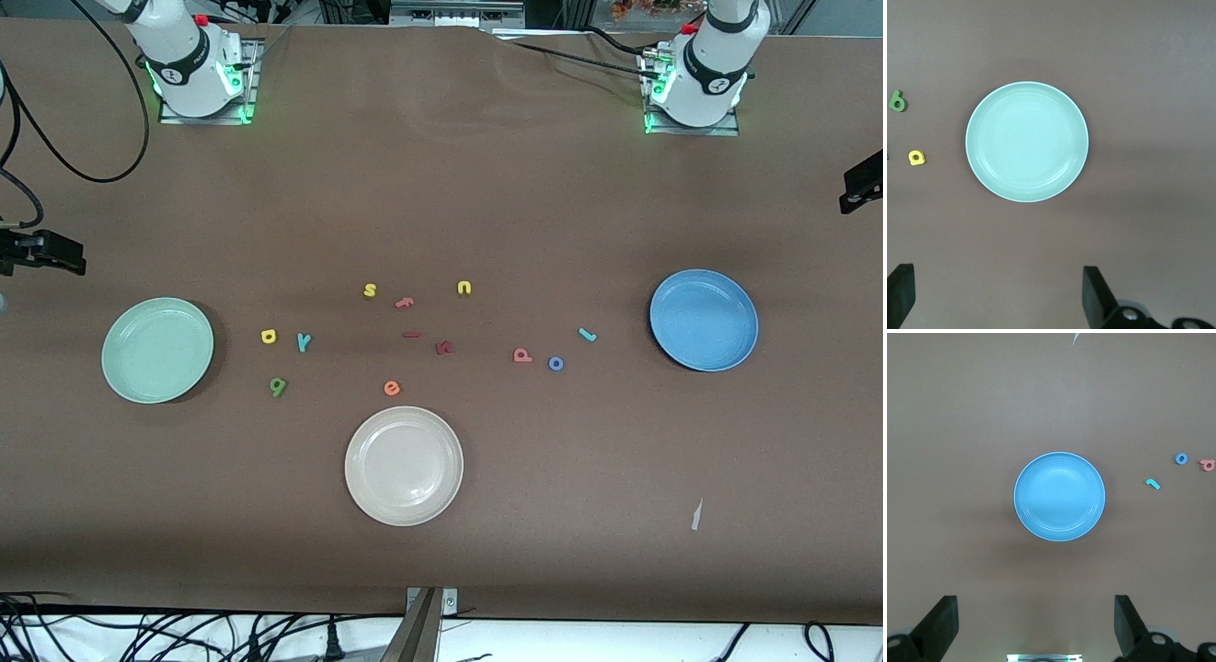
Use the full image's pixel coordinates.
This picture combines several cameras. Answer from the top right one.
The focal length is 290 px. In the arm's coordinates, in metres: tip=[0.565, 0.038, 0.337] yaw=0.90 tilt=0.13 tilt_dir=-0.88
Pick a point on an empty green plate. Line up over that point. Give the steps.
Empty green plate: at (1026, 141)
Going straight down, the gripper lands at: (1016, 155)
Gap right in the image ≈ 0.017 m
Gap up in the image ≈ 0.024 m
Image right, in the arm's axes = (cos(yaw), sin(yaw)) = (cos(0.90), sin(0.90)) = (0.622, 0.783)
Image up, in the arm's axes = (-sin(yaw), cos(yaw)) = (-0.783, 0.622)
Move = gap right · image right + gap up · image up = 0.017 · (0.622, 0.783) + 0.024 · (-0.783, 0.622) = (-0.008, 0.028) m
Goal = tip + move = (0.565, 0.038) + (-0.008, 0.028) = (0.557, 0.066) m
Length of the move = √((-0.008)² + 0.028²) = 0.029 m
Lined up to begin with (within 0.02 m)? 0.029 ≥ 0.02, so no
